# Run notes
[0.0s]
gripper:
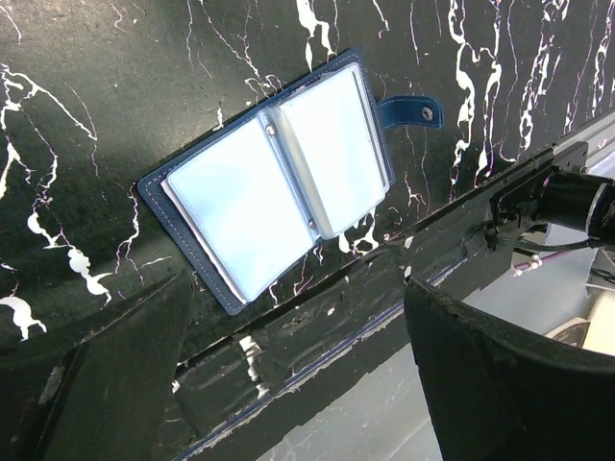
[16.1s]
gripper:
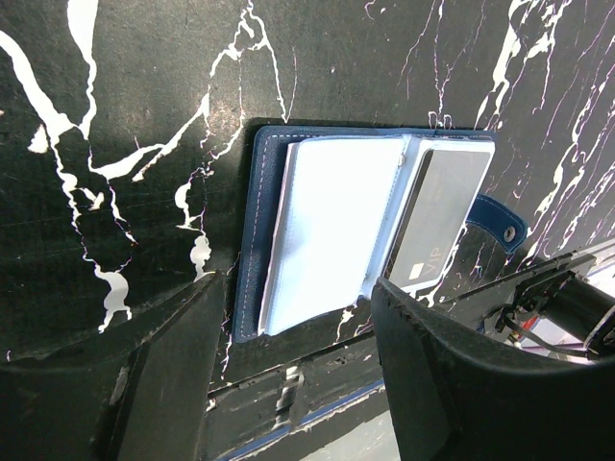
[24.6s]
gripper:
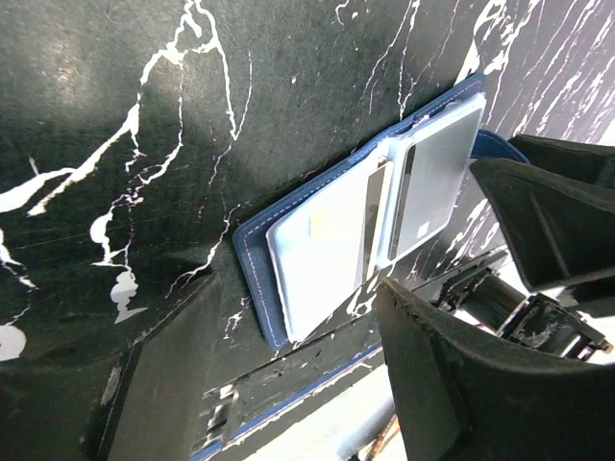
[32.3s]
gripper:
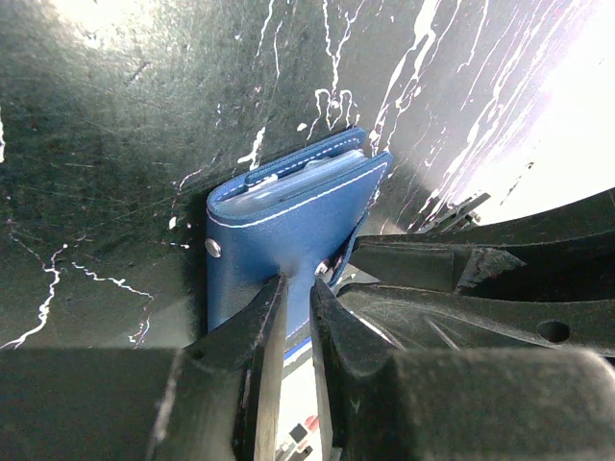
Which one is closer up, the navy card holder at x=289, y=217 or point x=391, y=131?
navy card holder at x=289, y=217
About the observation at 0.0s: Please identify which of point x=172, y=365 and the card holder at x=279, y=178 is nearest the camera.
point x=172, y=365
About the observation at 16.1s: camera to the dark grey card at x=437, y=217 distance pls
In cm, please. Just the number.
21.0
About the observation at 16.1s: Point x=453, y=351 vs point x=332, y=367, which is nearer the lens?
point x=453, y=351
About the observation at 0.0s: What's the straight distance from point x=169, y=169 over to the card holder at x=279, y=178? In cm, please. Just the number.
6.5
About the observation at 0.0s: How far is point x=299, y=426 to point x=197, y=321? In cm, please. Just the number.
15.9
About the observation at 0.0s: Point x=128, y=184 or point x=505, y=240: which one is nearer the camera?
point x=128, y=184
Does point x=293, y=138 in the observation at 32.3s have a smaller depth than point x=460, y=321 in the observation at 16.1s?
yep
